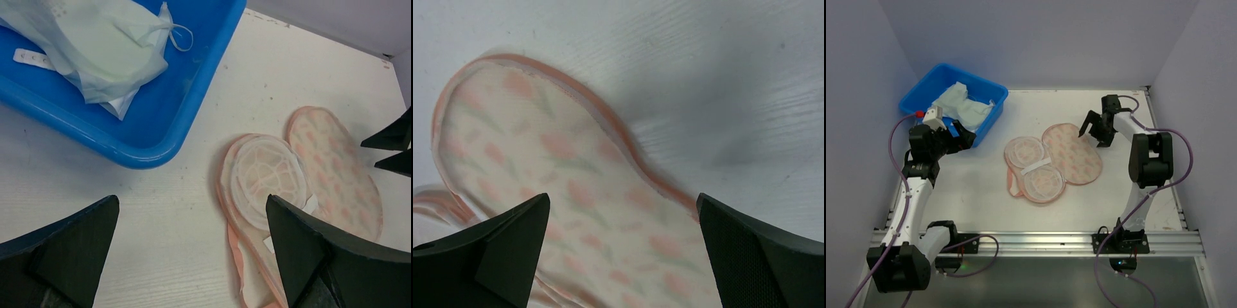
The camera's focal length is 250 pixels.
the blue tub near (193, 109) distance (gripper tips) - 12.6cm.
